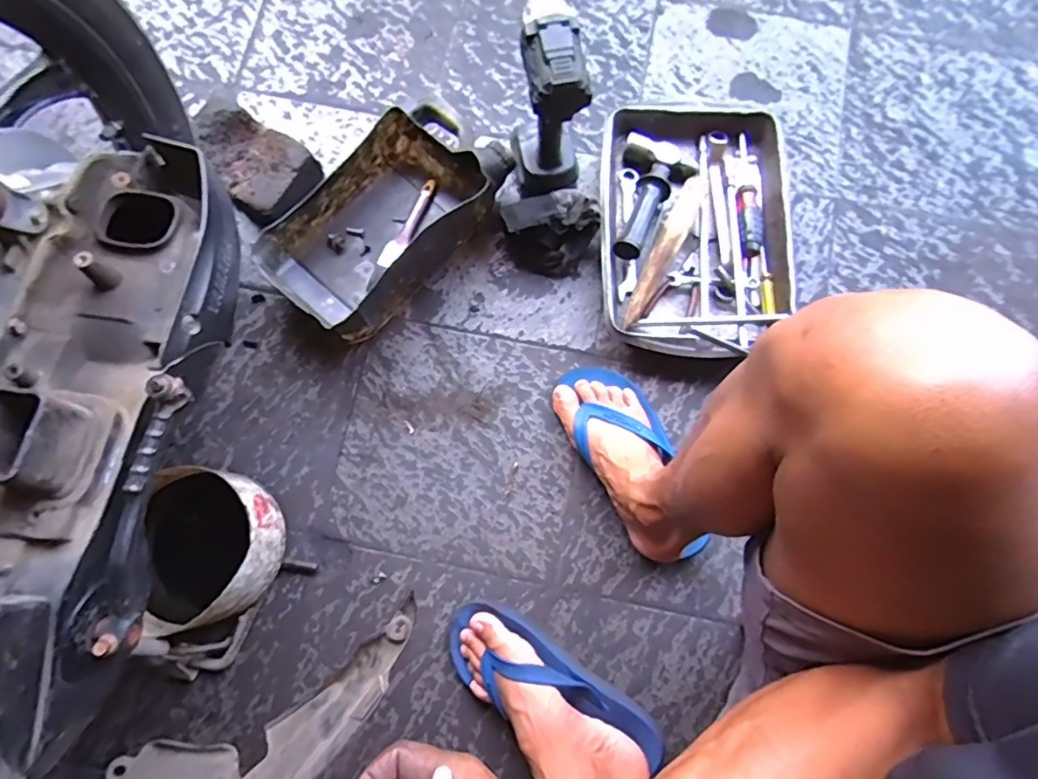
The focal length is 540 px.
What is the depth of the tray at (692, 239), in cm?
71.2
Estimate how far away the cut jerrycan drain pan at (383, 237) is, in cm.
70.5
